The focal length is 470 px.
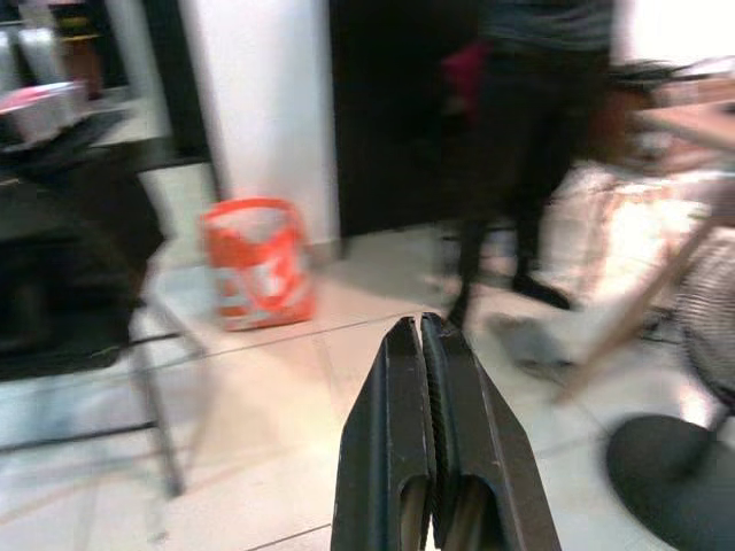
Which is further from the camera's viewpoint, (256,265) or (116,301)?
(256,265)

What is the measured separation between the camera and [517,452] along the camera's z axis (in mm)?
71

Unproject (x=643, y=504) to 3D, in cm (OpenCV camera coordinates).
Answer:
(52.2, 44.9, 87.8)

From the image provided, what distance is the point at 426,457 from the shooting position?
0.067 m

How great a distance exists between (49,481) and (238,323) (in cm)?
52.4

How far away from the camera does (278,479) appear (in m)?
0.944

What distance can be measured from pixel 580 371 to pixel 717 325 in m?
0.312

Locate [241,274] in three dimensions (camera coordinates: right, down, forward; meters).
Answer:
(-0.323, 0.018, 1.190)

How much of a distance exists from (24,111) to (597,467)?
122.3 centimetres

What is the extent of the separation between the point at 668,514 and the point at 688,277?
44.3 cm

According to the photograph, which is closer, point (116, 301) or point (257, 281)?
point (116, 301)

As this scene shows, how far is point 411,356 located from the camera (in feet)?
0.276

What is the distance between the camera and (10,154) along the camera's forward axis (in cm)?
70.5

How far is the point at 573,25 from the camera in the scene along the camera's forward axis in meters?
0.903

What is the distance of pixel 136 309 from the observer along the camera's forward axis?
0.856m

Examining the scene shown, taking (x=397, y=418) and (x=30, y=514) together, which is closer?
(x=397, y=418)

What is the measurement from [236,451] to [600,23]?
1159mm

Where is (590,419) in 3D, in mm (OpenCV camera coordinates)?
(506, 345, 1053)

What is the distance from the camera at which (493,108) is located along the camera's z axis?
1.008m

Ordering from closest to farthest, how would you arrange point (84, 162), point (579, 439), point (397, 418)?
1. point (397, 418)
2. point (84, 162)
3. point (579, 439)

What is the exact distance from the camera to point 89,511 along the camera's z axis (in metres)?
0.906

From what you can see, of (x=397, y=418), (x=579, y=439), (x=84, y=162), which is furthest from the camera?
(x=579, y=439)

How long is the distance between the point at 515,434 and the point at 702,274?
912 millimetres
